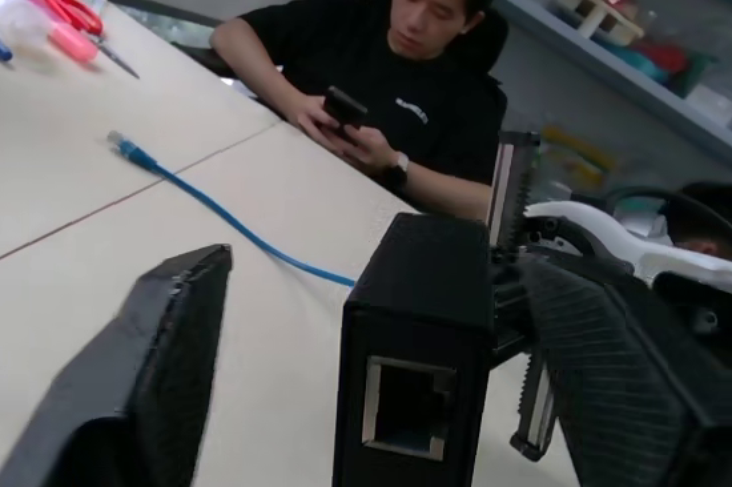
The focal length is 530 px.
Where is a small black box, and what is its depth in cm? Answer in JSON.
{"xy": [417, 321], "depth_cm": 8.3}
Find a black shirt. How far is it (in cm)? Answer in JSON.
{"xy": [438, 111], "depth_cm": 104.6}
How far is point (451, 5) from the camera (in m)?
0.964
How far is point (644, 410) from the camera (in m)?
0.064
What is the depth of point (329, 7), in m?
1.078
